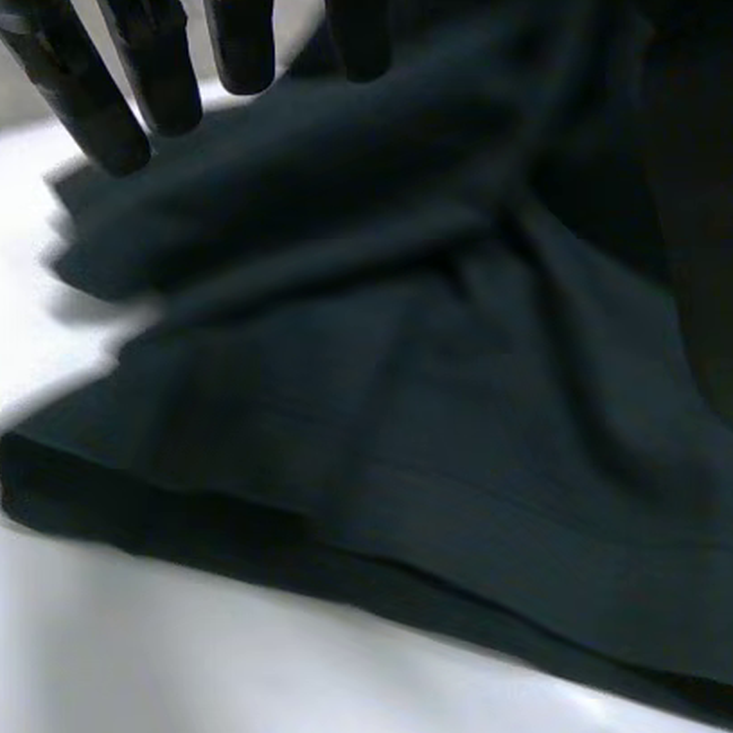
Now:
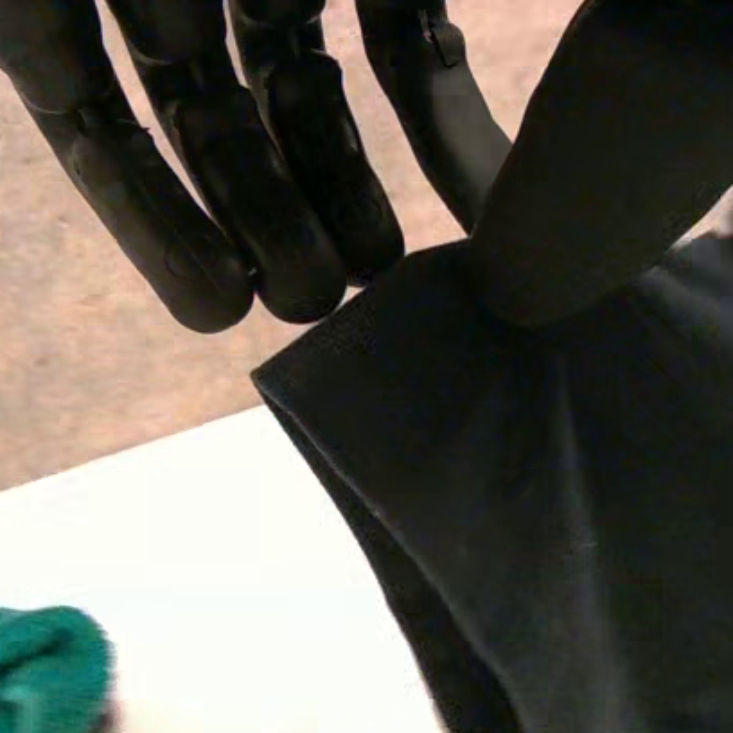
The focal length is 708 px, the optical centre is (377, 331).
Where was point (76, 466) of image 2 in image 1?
out of view
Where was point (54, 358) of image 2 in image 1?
out of view
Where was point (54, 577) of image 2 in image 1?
out of view
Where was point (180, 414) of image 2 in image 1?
out of view
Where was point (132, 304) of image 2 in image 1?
out of view
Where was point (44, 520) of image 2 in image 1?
out of view
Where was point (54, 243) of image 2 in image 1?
out of view
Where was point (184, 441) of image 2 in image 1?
out of view
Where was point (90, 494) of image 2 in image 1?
out of view
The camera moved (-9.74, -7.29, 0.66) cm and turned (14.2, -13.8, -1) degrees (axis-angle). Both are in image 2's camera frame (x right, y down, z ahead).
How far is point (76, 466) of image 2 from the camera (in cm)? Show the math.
In image 1: out of view, so can't triangulate
Depth ≈ 62.1 cm
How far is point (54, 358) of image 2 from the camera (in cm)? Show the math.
In image 1: out of view, so can't triangulate
Depth ≈ 59.7 cm
